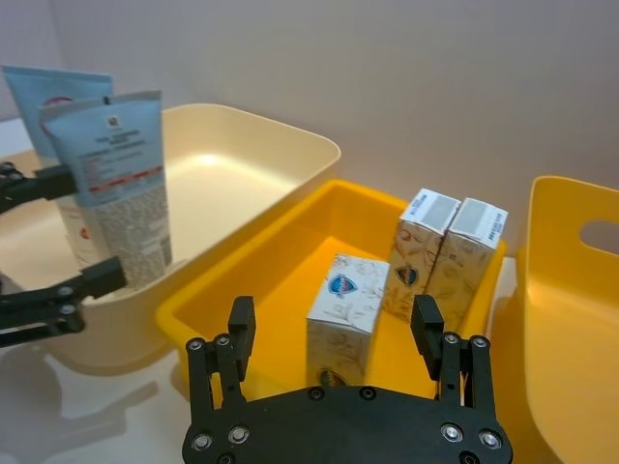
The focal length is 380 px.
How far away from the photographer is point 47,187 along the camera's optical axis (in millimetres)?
216

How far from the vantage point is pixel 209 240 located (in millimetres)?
412

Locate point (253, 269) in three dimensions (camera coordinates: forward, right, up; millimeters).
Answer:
(305, -46, -30)

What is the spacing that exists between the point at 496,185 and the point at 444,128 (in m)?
0.084

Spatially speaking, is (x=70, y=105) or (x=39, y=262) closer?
(x=70, y=105)

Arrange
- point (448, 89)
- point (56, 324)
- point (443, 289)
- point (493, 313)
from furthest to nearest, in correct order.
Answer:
point (448, 89)
point (493, 313)
point (443, 289)
point (56, 324)

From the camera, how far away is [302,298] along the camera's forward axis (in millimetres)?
351

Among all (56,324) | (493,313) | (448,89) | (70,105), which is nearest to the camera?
(56,324)

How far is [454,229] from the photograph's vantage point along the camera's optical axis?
0.922 feet

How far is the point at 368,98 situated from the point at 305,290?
234 mm

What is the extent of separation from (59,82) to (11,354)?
205 millimetres

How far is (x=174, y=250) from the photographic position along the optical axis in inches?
15.52

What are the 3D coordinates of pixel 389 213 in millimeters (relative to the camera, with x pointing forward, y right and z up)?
(376, 77, 19)

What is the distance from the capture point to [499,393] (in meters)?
0.201

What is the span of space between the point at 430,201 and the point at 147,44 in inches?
19.43

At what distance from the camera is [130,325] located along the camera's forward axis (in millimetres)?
246

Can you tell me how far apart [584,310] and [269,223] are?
323mm

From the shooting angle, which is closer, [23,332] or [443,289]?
[23,332]

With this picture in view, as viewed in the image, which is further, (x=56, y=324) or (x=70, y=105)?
(x=70, y=105)

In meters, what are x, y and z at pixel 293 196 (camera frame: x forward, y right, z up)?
(0.359, -0.017, 0.033)

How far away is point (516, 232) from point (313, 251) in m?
0.229

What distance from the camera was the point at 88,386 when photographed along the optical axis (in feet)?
0.870

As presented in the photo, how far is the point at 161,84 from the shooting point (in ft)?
1.921
